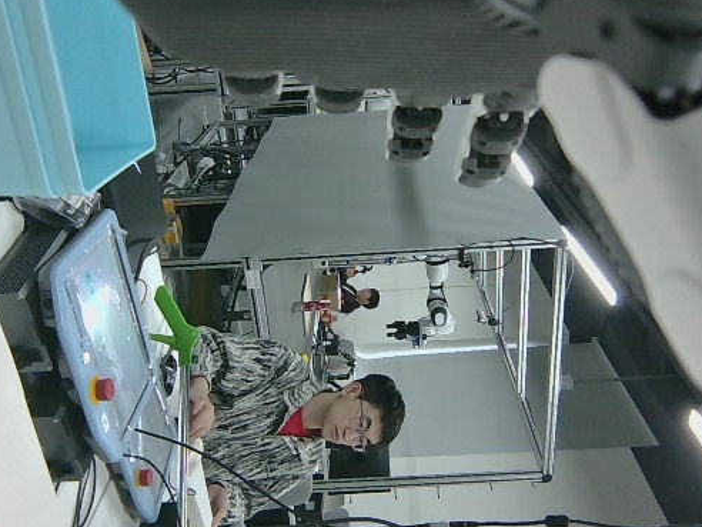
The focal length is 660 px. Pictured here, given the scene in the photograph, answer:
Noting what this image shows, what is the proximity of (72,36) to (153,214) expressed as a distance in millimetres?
453

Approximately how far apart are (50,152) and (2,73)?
3.03 inches

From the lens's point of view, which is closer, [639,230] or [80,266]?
[639,230]

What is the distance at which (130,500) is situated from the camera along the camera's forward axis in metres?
1.126

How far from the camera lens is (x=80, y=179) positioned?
24.27 inches

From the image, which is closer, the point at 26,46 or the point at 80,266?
the point at 26,46

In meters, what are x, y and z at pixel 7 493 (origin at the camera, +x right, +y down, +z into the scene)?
(-0.351, 0.235, 0.677)

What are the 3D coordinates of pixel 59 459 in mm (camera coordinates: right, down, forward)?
(-376, 252, 852)

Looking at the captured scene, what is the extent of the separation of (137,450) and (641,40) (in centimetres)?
104.2

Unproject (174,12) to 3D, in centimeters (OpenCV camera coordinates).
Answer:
(-2.7, -3.8, 9.8)

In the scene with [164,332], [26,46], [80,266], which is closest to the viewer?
[26,46]

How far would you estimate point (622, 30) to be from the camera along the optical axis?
0.274ft

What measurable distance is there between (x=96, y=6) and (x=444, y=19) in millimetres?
787

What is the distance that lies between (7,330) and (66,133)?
0.297 m

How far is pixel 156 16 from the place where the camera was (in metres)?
0.100

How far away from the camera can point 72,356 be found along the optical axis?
80.2 centimetres

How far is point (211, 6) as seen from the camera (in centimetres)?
9.5

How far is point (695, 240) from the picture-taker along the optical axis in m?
0.098

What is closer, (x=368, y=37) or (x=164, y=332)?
(x=368, y=37)

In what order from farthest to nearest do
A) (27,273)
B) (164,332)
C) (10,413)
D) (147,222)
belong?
(164,332)
(147,222)
(27,273)
(10,413)

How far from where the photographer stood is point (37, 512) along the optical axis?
73.3 cm

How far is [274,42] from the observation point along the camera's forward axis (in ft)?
0.335

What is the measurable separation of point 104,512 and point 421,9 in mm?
1128
